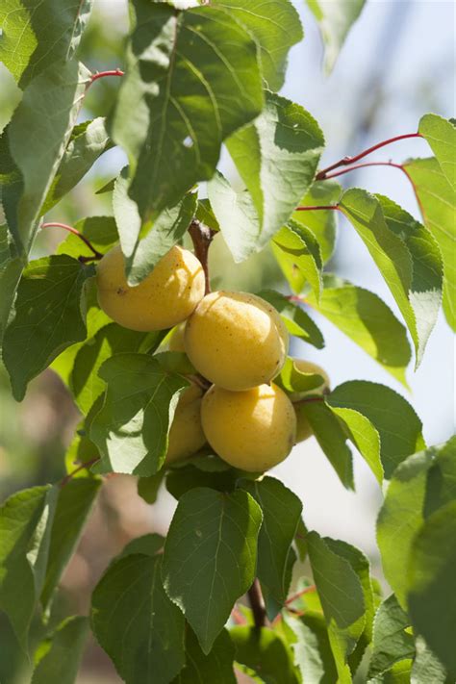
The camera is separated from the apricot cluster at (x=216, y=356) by 534 millimetres.
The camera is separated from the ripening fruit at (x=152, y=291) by 526 millimetres.
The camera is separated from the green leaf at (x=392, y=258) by 520 millimetres.
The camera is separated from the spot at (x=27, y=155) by 448 millimetres.
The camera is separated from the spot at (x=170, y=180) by 428 millimetres.
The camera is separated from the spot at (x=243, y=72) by 434 millimetres.
